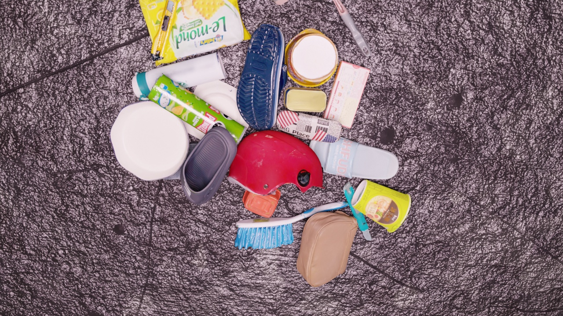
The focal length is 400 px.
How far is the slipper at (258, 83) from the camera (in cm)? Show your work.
Edge pixels: (276, 26), (251, 127)
Real size parallel to the image plane: about 25.4 cm
Apparent size = sqrt((276 - 251)^2 + (127 - 26)^2) = 104 px
Depth = focal length * real size / apparent size = 400 * 25.4 / 104 = 97.7 cm
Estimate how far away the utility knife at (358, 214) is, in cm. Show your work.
Edge pixels: (345, 184), (368, 240)
Real size parallel to the image plane: about 16.8 cm
Apparent size = sqrt((368 - 345)^2 + (240 - 184)^2) = 61 px
Depth = focal length * real size / apparent size = 400 * 16.8 / 61 = 110.2 cm
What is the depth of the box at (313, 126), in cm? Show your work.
Edge pixels: (276, 119), (340, 134)
Real size parallel to the image plane: about 16.1 cm
Apparent size = sqrt((340 - 276)^2 + (134 - 119)^2) = 66 px
Depth = focal length * real size / apparent size = 400 * 16.1 / 66 = 97.6 cm
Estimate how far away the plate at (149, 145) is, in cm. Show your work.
Edge pixels: (149, 100), (149, 180)
Real size parallel to the image plane: about 20.3 cm
Apparent size = 180 - 100 = 80 px
Depth = focal length * real size / apparent size = 400 * 20.3 / 80 = 101.5 cm
